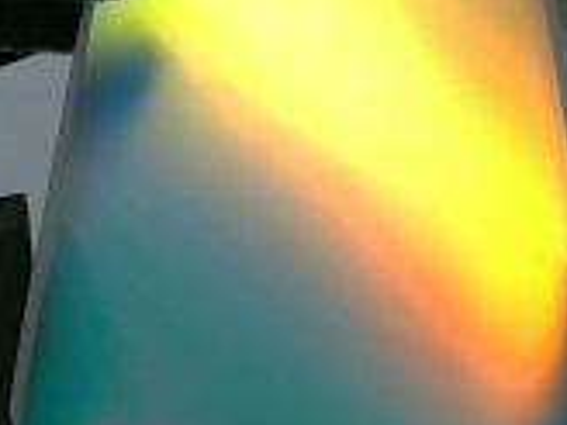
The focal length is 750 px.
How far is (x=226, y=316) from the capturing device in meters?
0.091

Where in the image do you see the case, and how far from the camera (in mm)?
(333, 205), 96 mm

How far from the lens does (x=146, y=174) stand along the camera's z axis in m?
0.098

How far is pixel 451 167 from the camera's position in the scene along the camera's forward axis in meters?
0.098

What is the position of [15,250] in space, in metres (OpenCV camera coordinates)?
(-0.032, 0.005, 0.088)

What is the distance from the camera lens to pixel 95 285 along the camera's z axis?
92mm

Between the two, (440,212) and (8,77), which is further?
(8,77)

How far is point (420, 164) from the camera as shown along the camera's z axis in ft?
0.322

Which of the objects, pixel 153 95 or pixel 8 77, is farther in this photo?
pixel 8 77

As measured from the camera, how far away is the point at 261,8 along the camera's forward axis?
0.378 feet

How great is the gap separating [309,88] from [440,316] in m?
0.037

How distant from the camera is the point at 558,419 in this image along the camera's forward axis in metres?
0.087

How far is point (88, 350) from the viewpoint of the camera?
89 mm

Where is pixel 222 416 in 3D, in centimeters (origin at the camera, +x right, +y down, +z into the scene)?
(-0.7, 2.3, 8.6)

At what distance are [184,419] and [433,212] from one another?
0.130 feet

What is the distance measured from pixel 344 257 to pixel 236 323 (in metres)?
0.015

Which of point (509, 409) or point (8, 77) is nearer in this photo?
point (509, 409)
